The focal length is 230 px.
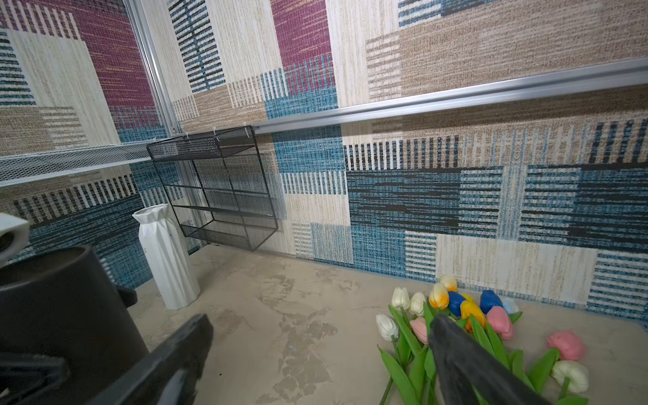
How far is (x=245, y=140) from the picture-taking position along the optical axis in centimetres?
64.1

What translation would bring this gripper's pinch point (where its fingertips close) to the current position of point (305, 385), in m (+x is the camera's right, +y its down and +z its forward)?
(-0.022, 0.229, 0.271)

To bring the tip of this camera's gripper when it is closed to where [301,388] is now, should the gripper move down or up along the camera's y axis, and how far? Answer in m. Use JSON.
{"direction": "down", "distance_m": 0.230}

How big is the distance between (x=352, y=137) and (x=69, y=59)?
772 mm

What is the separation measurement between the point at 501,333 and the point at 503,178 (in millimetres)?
256

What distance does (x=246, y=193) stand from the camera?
765 mm

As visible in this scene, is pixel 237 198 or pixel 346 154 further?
pixel 237 198

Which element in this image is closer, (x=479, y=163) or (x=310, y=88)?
(x=479, y=163)

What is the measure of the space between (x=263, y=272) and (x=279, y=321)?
19.7 cm

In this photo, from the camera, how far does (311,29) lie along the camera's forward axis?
1.628 ft

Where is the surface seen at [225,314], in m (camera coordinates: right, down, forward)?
(-0.223, 0.251, 0.534)

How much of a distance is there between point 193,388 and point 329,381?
0.356 m

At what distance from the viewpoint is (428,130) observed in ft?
1.537

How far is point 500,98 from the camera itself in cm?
35.3

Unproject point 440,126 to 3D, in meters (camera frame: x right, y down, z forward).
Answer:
(0.240, -0.137, 0.456)

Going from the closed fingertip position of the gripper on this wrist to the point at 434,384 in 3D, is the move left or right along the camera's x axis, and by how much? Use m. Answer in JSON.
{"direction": "right", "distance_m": 0.164}

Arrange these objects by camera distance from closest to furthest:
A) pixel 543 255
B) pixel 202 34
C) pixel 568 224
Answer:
1. pixel 568 224
2. pixel 543 255
3. pixel 202 34

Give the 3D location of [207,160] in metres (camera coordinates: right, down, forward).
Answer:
(-0.395, -0.127, 0.794)

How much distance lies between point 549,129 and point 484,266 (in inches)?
10.77

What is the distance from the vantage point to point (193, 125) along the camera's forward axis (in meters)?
0.778

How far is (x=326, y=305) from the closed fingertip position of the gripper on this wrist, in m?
0.454

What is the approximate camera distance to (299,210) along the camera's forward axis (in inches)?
27.36

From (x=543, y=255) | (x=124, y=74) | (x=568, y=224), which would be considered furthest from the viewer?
(x=124, y=74)

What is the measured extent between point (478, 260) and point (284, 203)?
1.698ft

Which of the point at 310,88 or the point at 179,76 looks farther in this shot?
the point at 179,76

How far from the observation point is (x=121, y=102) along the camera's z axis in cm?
70.2

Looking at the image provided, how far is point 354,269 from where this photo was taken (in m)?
0.631
